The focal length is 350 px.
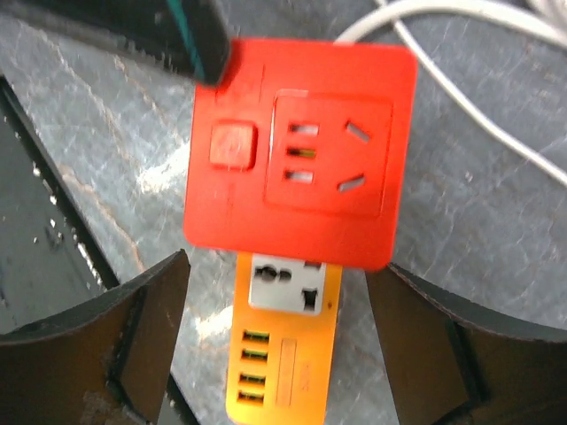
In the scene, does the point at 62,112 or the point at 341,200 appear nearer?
the point at 341,200

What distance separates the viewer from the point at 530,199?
171 millimetres

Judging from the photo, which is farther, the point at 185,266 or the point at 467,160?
the point at 467,160

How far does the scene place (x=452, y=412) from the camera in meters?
0.077

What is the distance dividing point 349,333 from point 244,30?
17.1cm

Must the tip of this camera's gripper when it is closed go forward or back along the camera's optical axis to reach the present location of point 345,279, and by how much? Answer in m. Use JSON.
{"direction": "forward", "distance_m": 0.037}

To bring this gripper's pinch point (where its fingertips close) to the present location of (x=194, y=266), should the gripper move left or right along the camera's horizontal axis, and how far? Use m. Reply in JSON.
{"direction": "left", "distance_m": 0.048}

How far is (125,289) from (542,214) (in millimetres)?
191

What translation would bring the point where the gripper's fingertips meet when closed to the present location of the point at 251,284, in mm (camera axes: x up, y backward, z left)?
(-12, -12, 12)

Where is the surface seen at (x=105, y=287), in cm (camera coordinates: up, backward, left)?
(-4.4, -20.4, 10.4)

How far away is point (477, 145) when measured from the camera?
17.1cm

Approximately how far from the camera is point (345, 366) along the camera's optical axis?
191mm

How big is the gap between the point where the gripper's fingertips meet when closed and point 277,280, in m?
0.014

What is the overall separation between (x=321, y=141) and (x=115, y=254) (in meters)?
0.160

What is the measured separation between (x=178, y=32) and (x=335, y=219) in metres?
0.059

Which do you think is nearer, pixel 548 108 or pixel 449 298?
pixel 449 298

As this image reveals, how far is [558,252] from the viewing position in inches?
6.76

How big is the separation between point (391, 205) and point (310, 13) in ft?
0.432

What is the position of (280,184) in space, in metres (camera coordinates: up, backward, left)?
(0.008, -0.094, 0.000)

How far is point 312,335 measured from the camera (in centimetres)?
15.9

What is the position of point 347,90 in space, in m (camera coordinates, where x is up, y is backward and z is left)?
(0.032, -0.089, -0.017)

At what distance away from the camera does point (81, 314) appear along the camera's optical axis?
8.5 centimetres

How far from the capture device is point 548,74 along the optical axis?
164 millimetres

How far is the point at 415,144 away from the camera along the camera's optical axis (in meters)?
0.175

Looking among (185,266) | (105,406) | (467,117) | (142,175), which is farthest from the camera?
(142,175)

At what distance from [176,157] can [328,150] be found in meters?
0.123

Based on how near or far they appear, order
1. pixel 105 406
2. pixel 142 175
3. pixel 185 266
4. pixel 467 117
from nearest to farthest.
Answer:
pixel 105 406 < pixel 185 266 < pixel 467 117 < pixel 142 175
